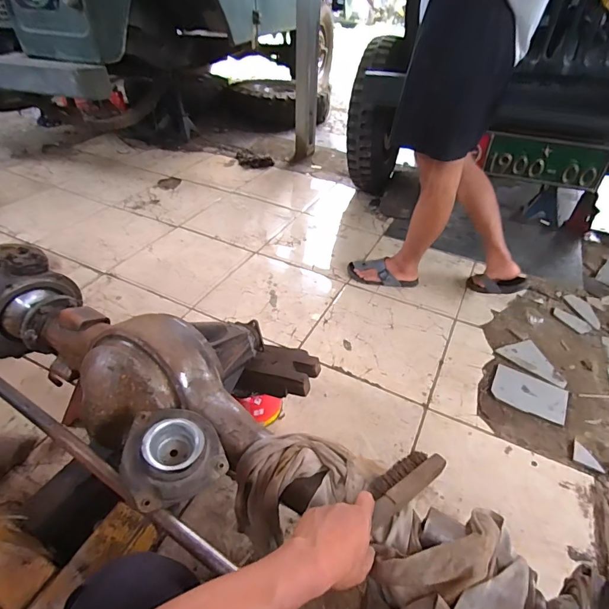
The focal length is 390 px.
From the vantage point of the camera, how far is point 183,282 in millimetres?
1367

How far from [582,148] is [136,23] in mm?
1823

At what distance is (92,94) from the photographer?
1287 mm

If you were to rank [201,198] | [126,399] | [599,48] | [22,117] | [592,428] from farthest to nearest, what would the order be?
1. [22,117]
2. [201,198]
3. [599,48]
4. [592,428]
5. [126,399]

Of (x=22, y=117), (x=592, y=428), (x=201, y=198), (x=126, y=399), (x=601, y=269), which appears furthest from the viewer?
(x=22, y=117)

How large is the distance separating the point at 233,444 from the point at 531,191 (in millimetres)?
1770

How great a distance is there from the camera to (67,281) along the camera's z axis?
0.839 m

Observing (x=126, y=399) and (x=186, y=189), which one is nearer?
(x=126, y=399)

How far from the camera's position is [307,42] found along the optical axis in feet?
5.836

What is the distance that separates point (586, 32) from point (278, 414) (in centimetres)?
148.4

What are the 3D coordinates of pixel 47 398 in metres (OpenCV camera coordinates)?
(-0.646, 0.238, 0.984)

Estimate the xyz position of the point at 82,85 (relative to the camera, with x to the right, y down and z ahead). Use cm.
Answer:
(-71.2, -70.5, 125.6)

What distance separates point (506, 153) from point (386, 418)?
0.907 metres

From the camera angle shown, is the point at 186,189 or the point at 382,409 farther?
the point at 186,189

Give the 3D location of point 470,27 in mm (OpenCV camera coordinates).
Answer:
(355, -592, 836)

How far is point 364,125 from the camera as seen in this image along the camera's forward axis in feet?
5.136

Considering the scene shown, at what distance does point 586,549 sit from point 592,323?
0.789 meters

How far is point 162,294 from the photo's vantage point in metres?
1.338

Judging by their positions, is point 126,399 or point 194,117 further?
point 194,117

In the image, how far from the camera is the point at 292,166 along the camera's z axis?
6.824ft

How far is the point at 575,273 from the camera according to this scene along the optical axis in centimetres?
149.9

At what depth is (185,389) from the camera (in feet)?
1.996

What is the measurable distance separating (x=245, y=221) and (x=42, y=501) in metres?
1.259
